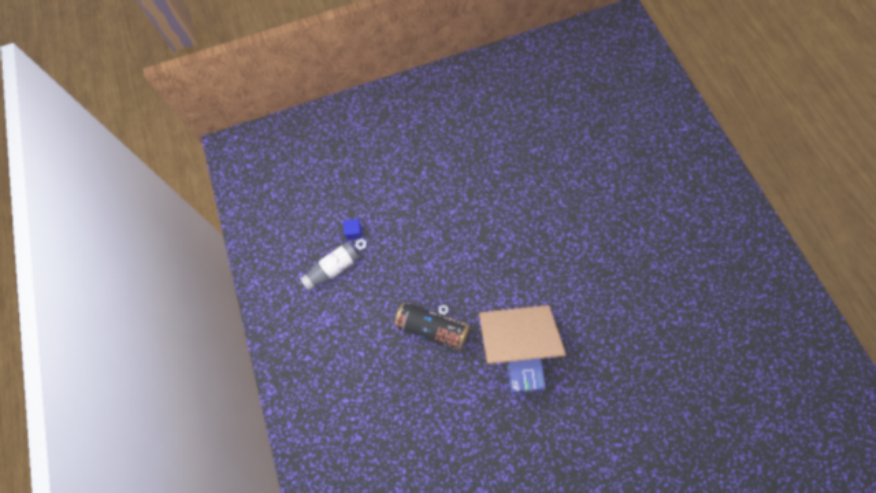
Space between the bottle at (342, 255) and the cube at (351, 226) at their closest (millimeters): 14
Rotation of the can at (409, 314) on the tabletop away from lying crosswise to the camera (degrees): 21
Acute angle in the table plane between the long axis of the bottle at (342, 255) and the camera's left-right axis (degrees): 37
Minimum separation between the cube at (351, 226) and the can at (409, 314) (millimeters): 174
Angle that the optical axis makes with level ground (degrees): 69
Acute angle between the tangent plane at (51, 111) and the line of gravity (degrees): 0
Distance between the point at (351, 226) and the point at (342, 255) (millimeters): 67
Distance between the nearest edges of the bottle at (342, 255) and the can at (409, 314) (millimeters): 134
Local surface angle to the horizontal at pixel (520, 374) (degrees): 0
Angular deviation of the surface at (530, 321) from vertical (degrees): 54
